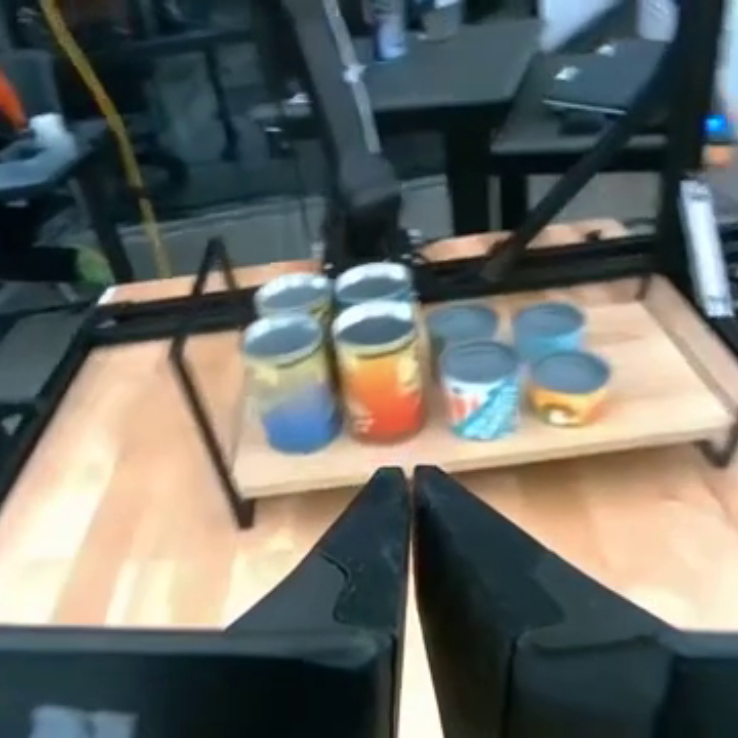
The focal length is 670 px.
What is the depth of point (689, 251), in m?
0.741
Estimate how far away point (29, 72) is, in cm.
261.7
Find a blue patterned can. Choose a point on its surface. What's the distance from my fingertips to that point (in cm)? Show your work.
Where the fingertips would meet: pixel (403, 492), depth ≈ 11.0 cm
Blue patterned can: pixel (480, 361), depth ≈ 53.9 cm
Ahead = object depth - fingertip depth = 53.9 - 11.0 = 42.9 cm
Right of the fingertips ≈ 10.2 cm
Down from the fingertips ≈ -3.1 cm
Total distance = √(ahead² + right² + down²) = √(42.9² + 10.2² + (-3.1)²) = 44.2 cm
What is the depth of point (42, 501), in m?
0.629
